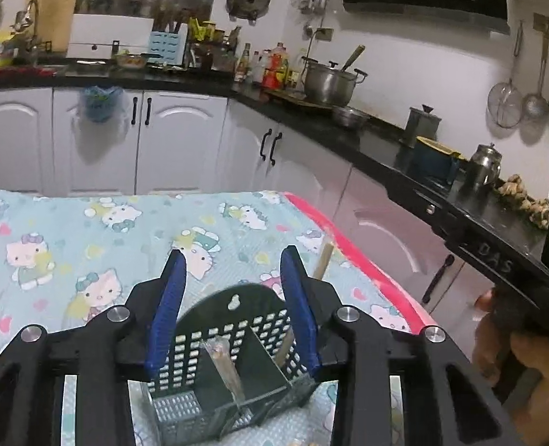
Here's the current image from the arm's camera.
Estimate how far from the lens pixel (229, 99) is. I need it in mm. 1324 mm
Tell me: pixel (449, 185) or pixel (283, 170), which is nearer the camera? pixel (449, 185)
Check whether pixel (239, 105) lies at a greater depth than pixel (89, 118). yes
Is the distance from the camera to pixel (89, 116) greater than the distance to pixel (388, 281)? yes
I want to know how far pixel (283, 170) is from pixel (449, 185). I need it in mm. 569 mm
Q: distance between pixel (229, 99) and pixel (239, 105) (mm)? 104 mm
